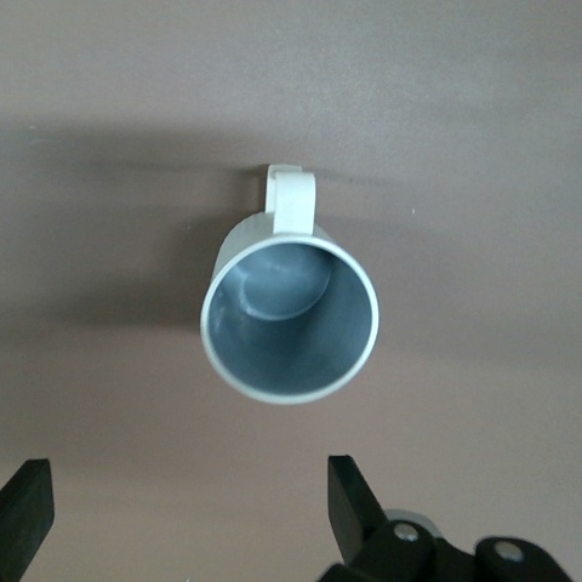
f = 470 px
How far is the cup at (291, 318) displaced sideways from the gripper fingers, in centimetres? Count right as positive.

+5.9

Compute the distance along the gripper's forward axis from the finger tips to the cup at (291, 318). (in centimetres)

15.8

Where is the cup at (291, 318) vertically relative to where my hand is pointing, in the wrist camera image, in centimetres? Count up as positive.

+2.4

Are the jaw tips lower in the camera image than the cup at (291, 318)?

yes

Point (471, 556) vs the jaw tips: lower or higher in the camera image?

lower

